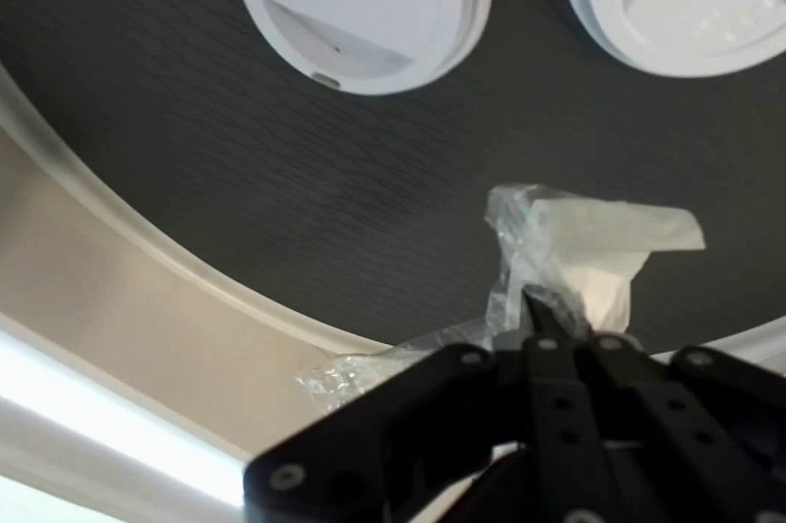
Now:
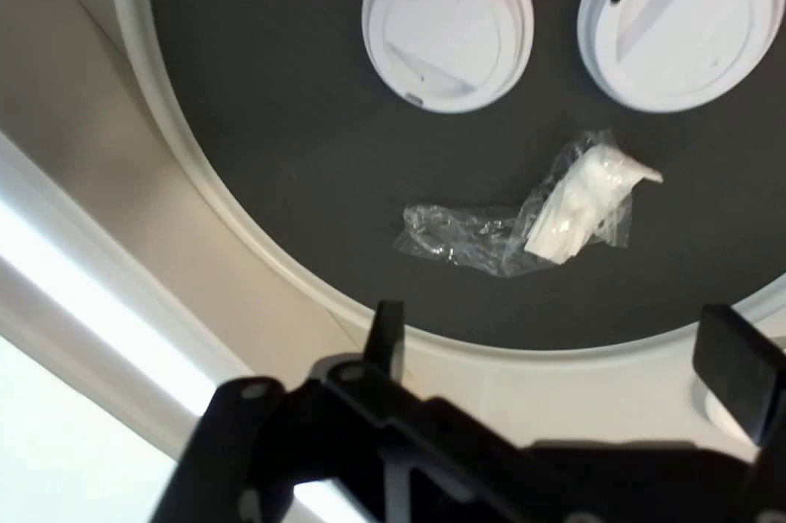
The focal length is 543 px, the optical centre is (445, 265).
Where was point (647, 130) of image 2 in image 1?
[675, 104]
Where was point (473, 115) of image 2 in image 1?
[413, 95]
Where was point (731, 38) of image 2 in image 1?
out of view
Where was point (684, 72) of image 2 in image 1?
[735, 14]
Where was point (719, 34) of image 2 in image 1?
out of view
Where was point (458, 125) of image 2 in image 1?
[393, 109]
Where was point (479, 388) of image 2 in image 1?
hidden
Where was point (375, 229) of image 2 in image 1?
[315, 246]
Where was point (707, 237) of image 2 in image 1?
[758, 243]
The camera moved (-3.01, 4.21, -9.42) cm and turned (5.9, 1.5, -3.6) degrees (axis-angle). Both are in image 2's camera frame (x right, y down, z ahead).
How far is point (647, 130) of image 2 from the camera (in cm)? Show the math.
Match in image 1: (675, 104)
Lens distortion: small
With the camera's turn undone = (675, 104) rotated by (-5.9, -1.5, 3.6) degrees = (661, 178)
Parallax in y = 178 - 130 = 48 px
Pixels from centre = 178 - 265 = -87 px
Depth = (focal length * move down - pixels from centre * move ahead) / parallax = (543 * 4.21 - (-87) * (-9.42)) / 48 = (2286.03 - 819.54) / 48 = 1466.49 / 48 = 30.6 cm
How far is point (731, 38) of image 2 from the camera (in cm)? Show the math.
Match in image 1: out of view, so can't triangulate
Estimated depth ~ 25.5 cm
